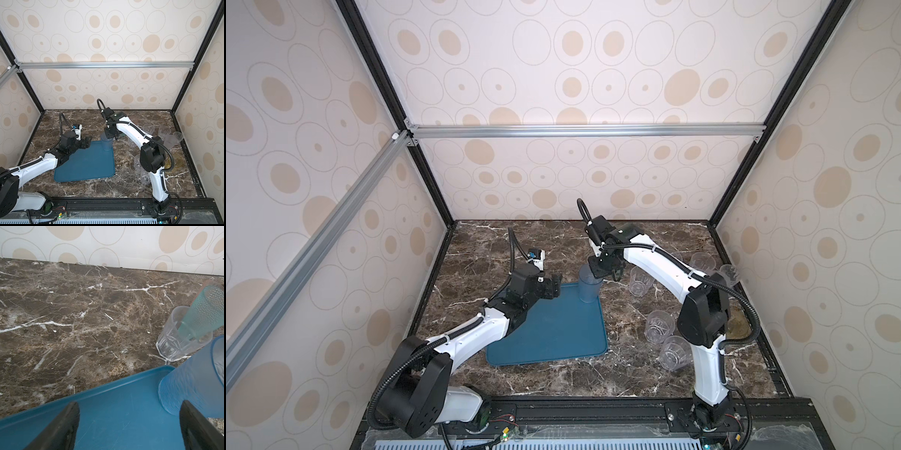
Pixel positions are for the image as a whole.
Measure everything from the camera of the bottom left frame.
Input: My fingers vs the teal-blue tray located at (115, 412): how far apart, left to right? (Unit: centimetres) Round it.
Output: Left by 2 centimetres
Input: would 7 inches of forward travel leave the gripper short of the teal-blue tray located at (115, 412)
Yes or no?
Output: No
